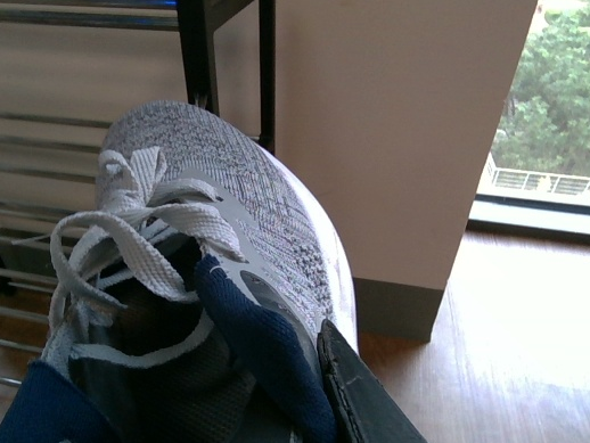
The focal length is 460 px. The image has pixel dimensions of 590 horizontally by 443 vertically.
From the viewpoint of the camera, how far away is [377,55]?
49.1 centimetres

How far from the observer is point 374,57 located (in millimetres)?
493

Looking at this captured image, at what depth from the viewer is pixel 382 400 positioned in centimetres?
7.2

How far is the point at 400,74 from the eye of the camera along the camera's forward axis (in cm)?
50.1

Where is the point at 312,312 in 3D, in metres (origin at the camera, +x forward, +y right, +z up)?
(0.107, 0.004, -0.021)

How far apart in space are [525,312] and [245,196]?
33.38 inches

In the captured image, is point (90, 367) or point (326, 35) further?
point (326, 35)

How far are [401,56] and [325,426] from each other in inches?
19.03

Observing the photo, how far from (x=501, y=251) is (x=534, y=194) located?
24.1 centimetres

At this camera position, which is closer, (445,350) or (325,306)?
(325,306)

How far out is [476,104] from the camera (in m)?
0.513

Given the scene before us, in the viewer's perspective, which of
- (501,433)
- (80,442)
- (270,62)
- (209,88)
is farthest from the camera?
(501,433)

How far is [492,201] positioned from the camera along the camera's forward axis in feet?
3.691

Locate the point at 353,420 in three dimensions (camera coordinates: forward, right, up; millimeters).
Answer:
(68, 9, -30)

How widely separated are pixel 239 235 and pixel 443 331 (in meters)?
0.751

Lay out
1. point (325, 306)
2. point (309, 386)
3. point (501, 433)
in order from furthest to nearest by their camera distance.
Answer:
point (501, 433) > point (325, 306) > point (309, 386)

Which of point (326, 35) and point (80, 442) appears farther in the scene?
point (326, 35)

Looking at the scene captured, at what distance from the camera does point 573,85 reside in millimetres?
1030

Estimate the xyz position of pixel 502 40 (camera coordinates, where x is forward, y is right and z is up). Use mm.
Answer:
(472, 210, 184)

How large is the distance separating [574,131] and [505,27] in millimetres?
762

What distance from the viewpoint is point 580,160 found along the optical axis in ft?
3.674

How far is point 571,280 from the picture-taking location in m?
0.925

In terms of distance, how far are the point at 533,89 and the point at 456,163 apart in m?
0.645
